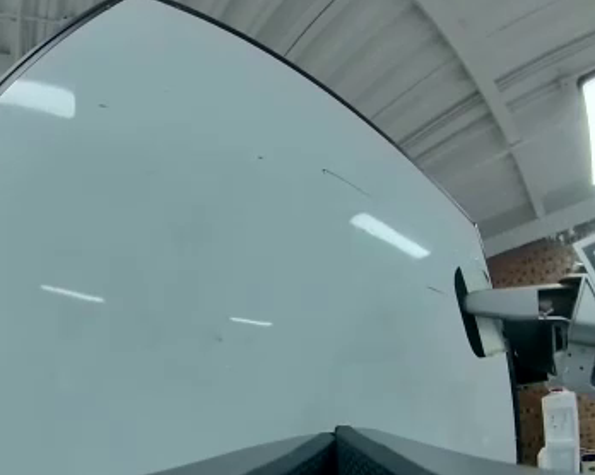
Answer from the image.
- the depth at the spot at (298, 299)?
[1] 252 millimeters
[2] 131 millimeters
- 1
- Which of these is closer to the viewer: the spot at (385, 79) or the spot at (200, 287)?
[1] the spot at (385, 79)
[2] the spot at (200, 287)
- 2
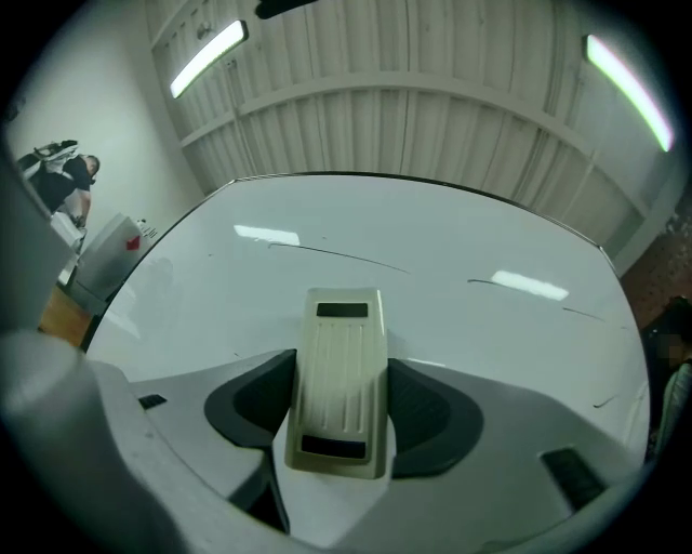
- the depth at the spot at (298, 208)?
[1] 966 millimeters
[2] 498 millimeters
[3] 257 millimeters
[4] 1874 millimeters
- 3
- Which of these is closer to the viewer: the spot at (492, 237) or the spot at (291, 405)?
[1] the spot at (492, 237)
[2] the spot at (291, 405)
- 2
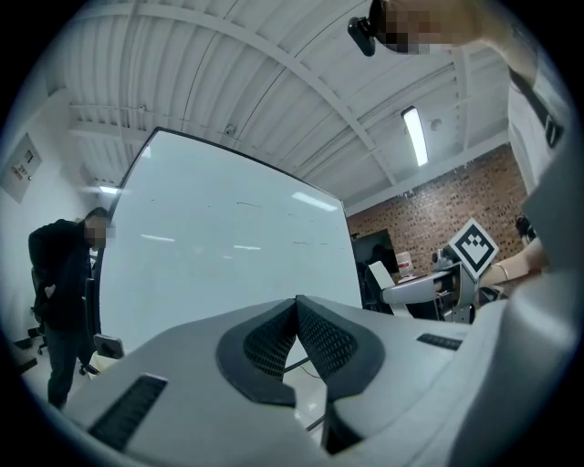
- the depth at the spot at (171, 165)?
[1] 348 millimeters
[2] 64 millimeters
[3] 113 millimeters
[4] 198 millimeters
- 1
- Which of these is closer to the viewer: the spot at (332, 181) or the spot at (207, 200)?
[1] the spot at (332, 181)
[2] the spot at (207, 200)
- 2
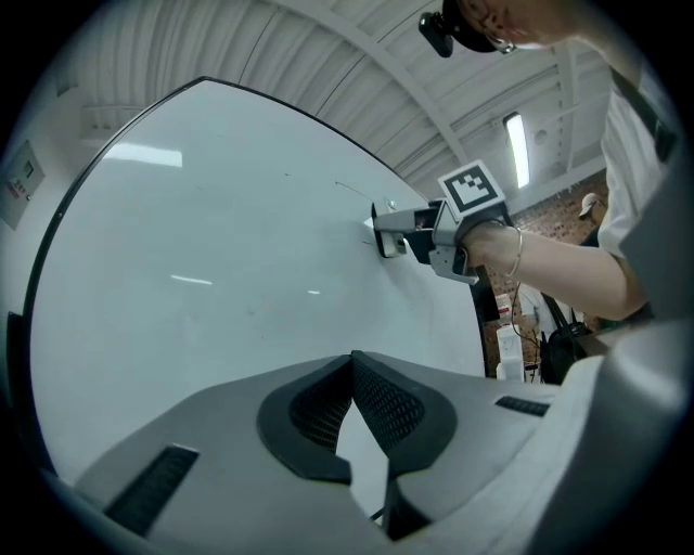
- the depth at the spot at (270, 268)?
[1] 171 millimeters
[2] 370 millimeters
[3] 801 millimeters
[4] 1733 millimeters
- 1
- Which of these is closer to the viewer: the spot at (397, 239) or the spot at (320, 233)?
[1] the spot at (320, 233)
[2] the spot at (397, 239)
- 1
